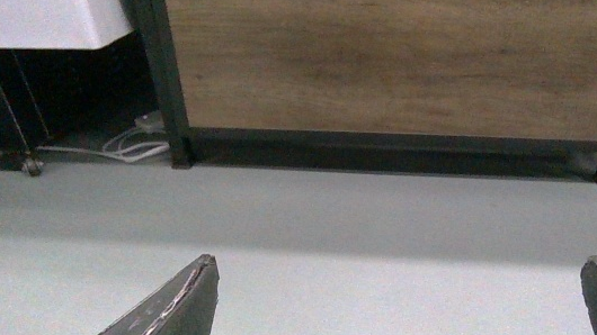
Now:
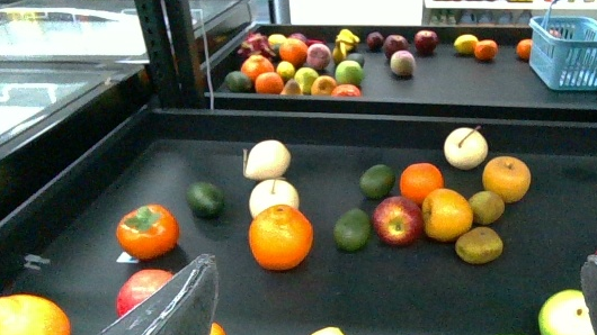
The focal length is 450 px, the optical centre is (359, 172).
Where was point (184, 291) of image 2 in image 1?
on the gripper
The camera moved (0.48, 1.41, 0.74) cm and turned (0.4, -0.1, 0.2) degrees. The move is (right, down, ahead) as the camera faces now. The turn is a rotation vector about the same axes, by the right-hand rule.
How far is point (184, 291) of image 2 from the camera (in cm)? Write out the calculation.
In image 1: it moves with the camera, so can't triangulate
Estimated depth ≈ 8.4 cm
